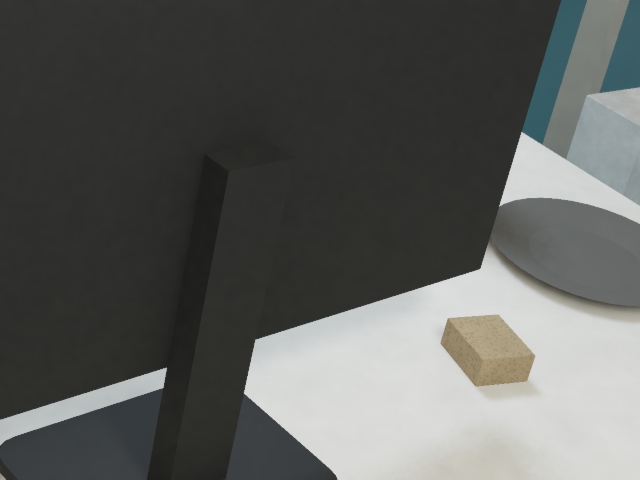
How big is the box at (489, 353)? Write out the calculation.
True span: about 7.9 cm
Opposite edges: (457, 317), (515, 382)
Span in the image = sqrt((515 - 457)^2 + (382 - 317)^2) = 87 px
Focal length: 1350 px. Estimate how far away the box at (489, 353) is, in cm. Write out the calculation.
Distance = focal length * true span / span in the image = 1350 * 7.9 / 87 = 122.6 cm
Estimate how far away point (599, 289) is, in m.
1.399
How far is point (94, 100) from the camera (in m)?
0.777
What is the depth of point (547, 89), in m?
4.471
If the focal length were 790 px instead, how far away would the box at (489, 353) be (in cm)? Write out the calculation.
Distance = focal length * true span / span in the image = 790 * 7.9 / 87 = 71.7 cm
